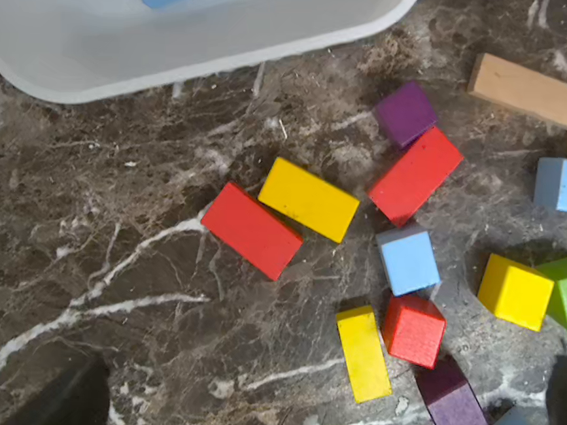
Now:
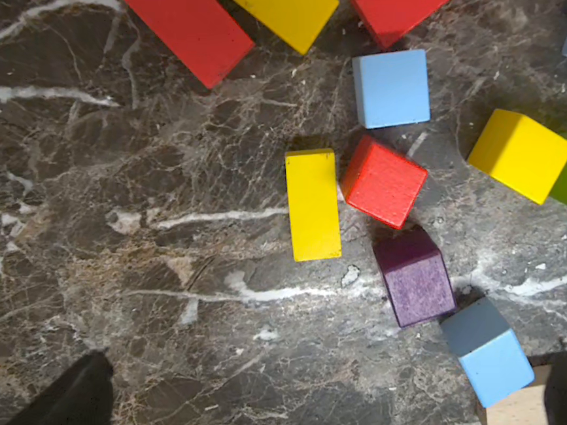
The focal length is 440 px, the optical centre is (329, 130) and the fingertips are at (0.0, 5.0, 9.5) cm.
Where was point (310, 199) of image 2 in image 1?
[361, 351]
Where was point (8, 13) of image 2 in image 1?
[128, 247]
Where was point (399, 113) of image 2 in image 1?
[415, 283]
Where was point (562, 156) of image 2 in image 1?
[546, 291]
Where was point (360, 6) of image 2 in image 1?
[375, 202]
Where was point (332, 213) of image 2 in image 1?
[378, 358]
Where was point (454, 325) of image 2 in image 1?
out of view
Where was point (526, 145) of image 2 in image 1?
[516, 287]
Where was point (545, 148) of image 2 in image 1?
[531, 286]
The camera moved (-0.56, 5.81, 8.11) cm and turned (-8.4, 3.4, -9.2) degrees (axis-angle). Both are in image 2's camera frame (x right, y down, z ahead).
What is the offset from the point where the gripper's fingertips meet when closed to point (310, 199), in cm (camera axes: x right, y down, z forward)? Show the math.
Same point in image 1: (361, 351)
Lens distortion: small, but non-square pixels can throw off triangulation
Depth ~ 21.3 cm
Right of the camera ~ -0.9 cm
Down from the camera ~ 3.1 cm
From the fingertips = (right, down, depth) - fingertips = (-0.9, 3.1, 21.3) - (0.0, 5.0, 9.5) = (-0.9, -1.9, 11.8) cm
Between the fingers? no
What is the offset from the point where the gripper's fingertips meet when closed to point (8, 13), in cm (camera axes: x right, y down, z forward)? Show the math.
Same point in image 1: (128, 247)
Lens distortion: small, but non-square pixels can throw off triangulation
Depth ~ 20.6 cm
Right of the camera ~ -15.1 cm
Down from the camera ~ -5.2 cm
From the fingertips = (right, down, depth) - fingertips = (-15.1, -5.2, 20.6) - (0.0, 5.0, 9.5) = (-15.1, -10.2, 11.1) cm
Between the fingers? no
